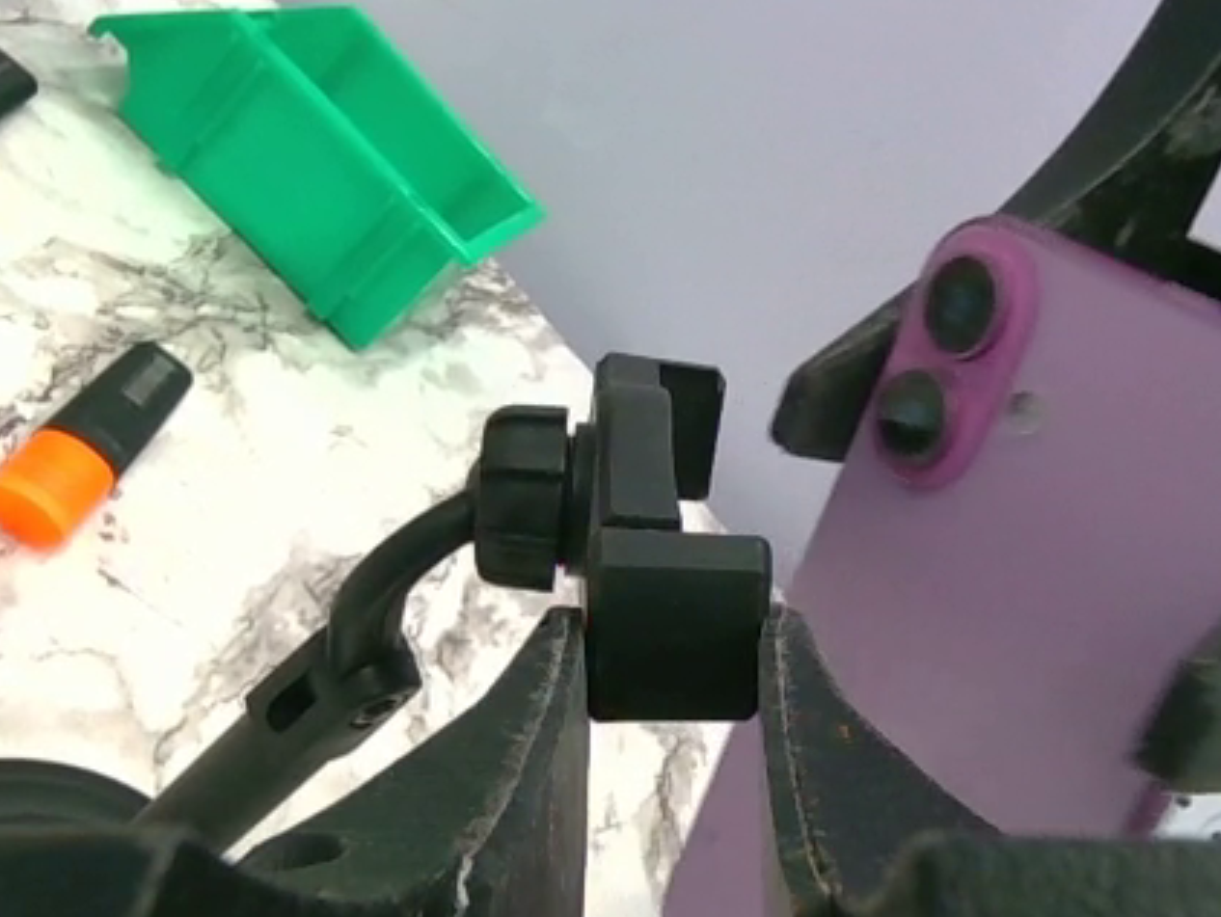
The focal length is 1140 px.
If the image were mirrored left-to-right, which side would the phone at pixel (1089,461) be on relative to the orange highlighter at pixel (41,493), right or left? Left.
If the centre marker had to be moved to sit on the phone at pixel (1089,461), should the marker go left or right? Right.
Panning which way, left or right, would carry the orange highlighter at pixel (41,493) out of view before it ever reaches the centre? Right.
